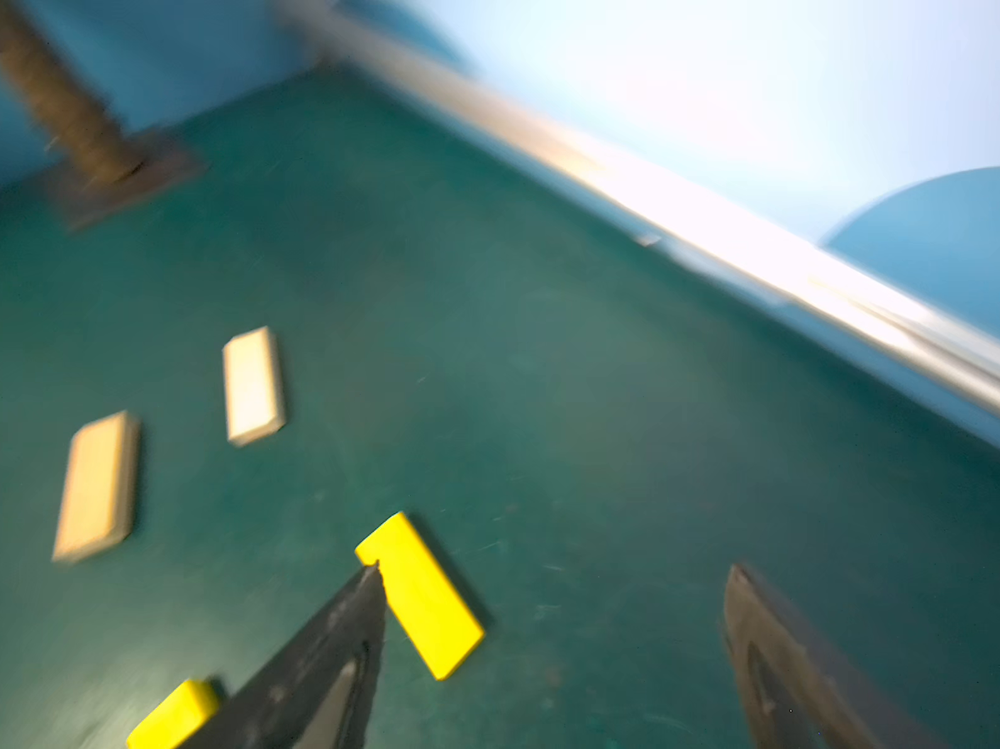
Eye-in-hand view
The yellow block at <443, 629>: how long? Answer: I'd say 3.8 in.
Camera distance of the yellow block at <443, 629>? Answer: 10.4 in, roughly.
